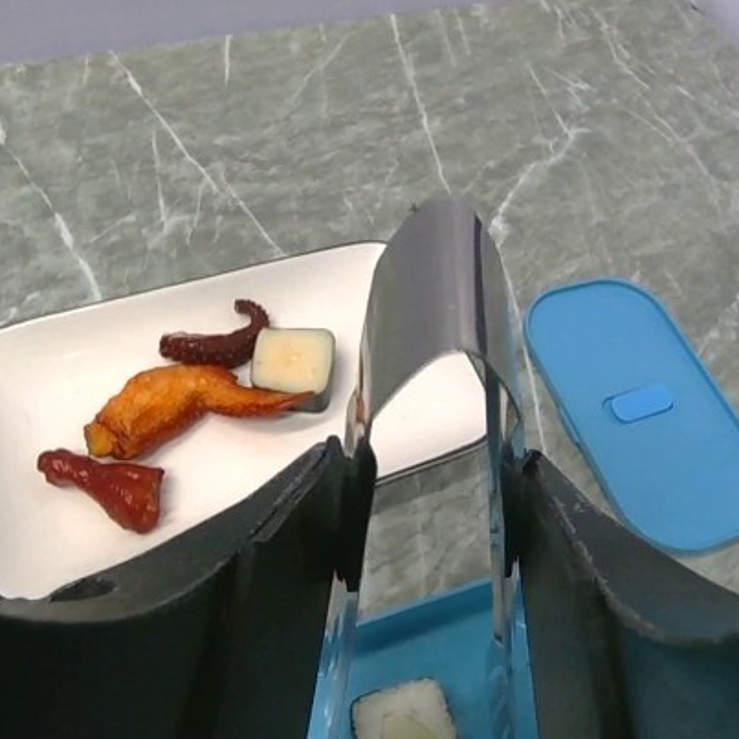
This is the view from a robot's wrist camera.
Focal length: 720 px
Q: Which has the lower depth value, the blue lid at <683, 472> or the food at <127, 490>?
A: food
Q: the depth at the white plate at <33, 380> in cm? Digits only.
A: 36.7
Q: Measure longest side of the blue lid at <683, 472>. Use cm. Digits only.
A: 18.8
